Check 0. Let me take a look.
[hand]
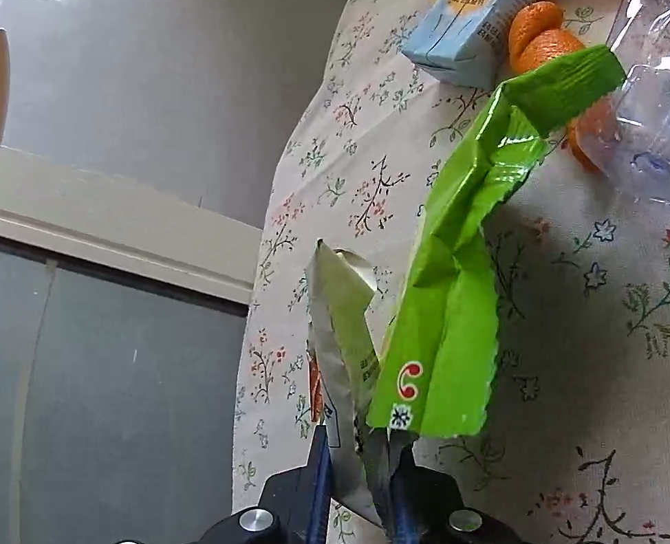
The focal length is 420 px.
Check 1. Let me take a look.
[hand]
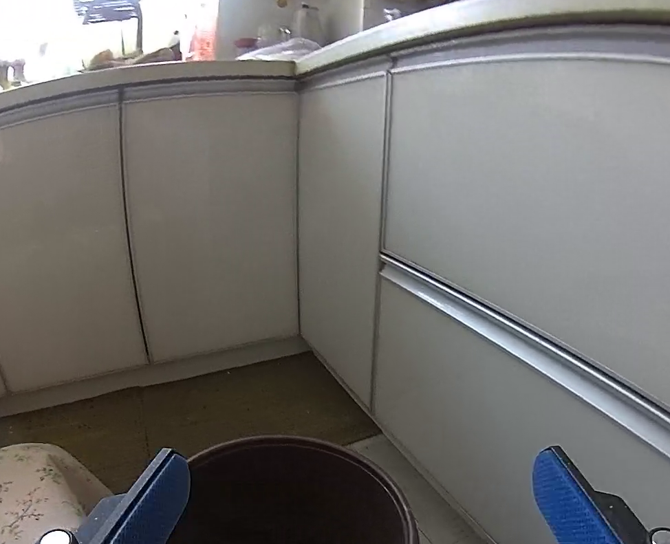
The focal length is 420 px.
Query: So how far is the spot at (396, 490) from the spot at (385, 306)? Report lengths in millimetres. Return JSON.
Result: {"estimate_mm": 378}
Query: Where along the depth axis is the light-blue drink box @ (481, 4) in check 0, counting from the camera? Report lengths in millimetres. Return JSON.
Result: {"estimate_mm": 188}
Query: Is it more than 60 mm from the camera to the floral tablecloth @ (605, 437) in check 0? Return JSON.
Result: {"estimate": true}
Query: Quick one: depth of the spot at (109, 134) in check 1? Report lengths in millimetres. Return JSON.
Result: {"estimate_mm": 787}
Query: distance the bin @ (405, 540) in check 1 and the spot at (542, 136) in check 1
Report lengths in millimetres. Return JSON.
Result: {"estimate_mm": 408}
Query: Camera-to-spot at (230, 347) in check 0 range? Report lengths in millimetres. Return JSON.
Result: {"estimate_mm": 380}
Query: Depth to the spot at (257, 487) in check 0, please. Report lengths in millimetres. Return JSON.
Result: {"estimate_mm": 275}
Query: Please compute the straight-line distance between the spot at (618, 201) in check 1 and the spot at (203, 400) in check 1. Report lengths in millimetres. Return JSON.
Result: {"estimate_mm": 948}
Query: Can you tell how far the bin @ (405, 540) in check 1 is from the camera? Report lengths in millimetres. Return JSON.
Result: {"estimate_mm": 310}
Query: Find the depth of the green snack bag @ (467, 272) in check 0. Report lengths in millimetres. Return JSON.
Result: {"estimate_mm": 85}
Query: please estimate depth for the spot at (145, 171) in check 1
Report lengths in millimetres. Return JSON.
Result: {"estimate_mm": 846}
